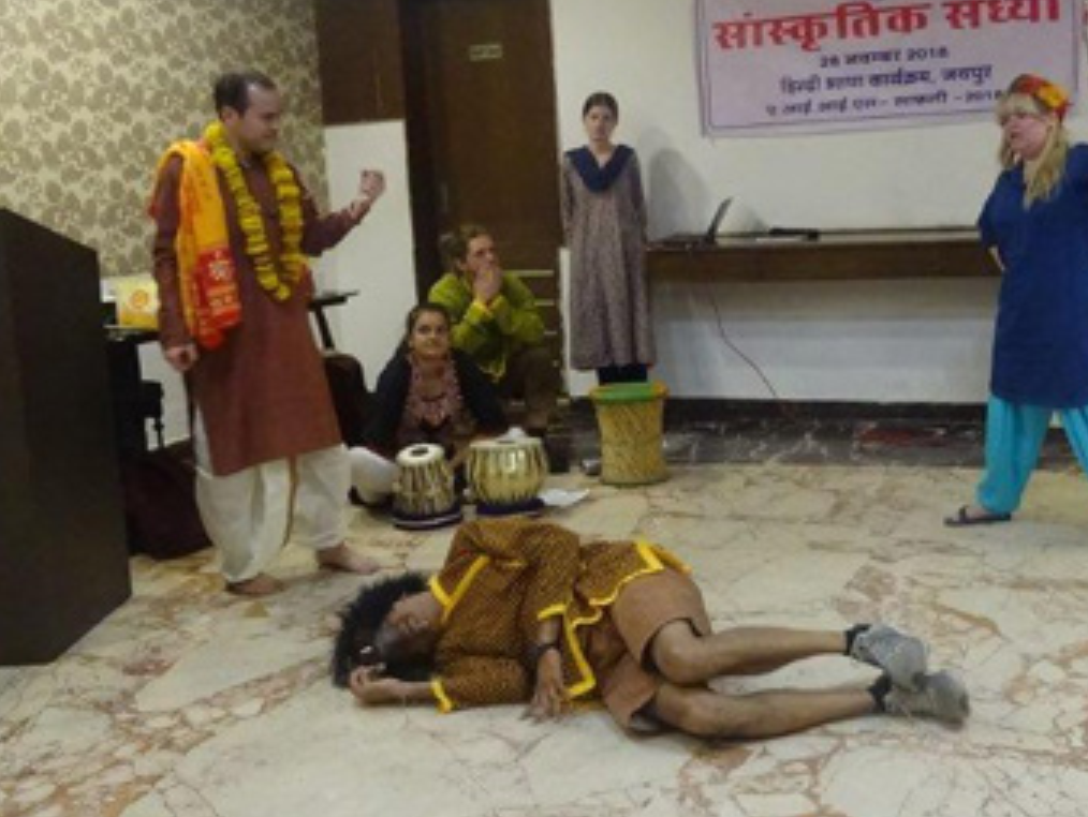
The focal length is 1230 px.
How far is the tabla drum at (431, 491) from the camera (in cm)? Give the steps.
Edge pixels: (425, 443), (425, 530)
Physical size ≈ 30.2 cm
Apparent size = 530 - 443 = 87 px
Depth = focal length * physical size / apparent size = 1230 * 30.2 / 87 = 427.0 cm
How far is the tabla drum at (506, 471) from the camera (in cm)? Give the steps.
Edge pixels: (514, 429), (514, 514)
Physical size ≈ 29.5 cm
Apparent size = 514 - 429 = 85 px
Depth = focal length * physical size / apparent size = 1230 * 29.5 / 85 = 426.9 cm
